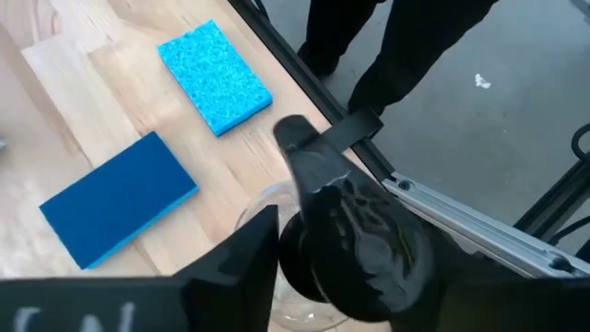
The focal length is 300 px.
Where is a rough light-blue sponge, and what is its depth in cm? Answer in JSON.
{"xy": [214, 76], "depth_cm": 27.8}
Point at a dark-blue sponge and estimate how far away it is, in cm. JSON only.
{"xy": [117, 199], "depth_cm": 24.1}
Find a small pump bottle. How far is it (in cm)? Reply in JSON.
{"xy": [346, 244], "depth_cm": 6.3}
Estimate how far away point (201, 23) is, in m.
0.311
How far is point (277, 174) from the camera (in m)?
0.272
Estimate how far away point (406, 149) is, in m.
1.206
